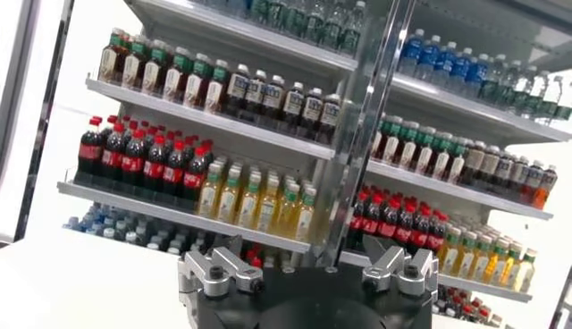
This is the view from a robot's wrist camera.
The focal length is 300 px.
- less depth (the spot at pixel (424,206) vs the spot at pixel (38,300)): spot at pixel (38,300)
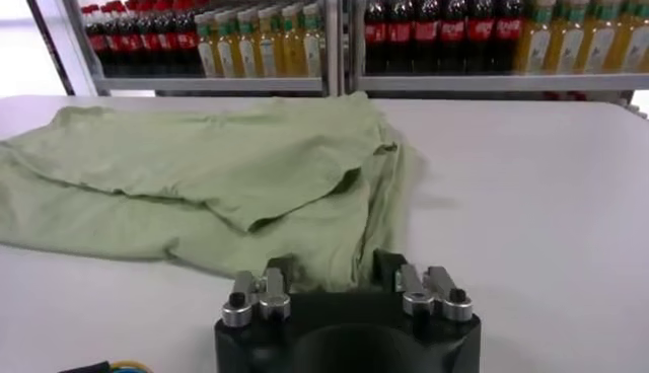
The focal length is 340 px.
- less depth (the spot at pixel (218,249) vs the spot at pixel (248,135)): spot at pixel (218,249)
